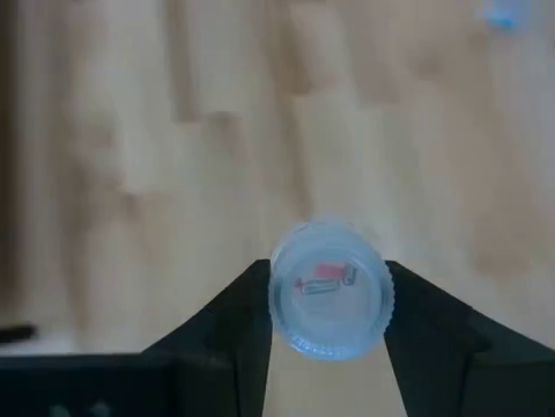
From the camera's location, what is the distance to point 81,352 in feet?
0.835

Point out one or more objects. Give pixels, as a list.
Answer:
- clear bottle (331, 289)

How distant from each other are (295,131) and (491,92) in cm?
13.6

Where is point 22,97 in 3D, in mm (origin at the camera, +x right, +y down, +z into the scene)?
(-202, -88, 303)

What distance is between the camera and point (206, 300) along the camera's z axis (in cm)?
24.9

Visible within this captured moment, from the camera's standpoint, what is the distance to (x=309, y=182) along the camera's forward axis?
0.254 metres

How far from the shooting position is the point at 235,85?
277 millimetres

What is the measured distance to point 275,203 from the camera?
0.254 metres

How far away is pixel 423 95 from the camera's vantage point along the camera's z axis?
0.253 metres

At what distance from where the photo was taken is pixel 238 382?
6.3 centimetres

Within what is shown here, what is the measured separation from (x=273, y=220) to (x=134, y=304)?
0.109 metres

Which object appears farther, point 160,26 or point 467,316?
point 160,26

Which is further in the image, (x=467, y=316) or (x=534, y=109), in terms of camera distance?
(x=534, y=109)

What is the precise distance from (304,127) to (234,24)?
102 millimetres

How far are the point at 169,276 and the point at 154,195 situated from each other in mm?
58

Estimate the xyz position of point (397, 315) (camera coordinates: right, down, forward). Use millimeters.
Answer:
(28, 25, 86)

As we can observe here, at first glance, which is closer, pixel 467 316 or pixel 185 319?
pixel 467 316

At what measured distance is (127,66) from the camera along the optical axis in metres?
0.294
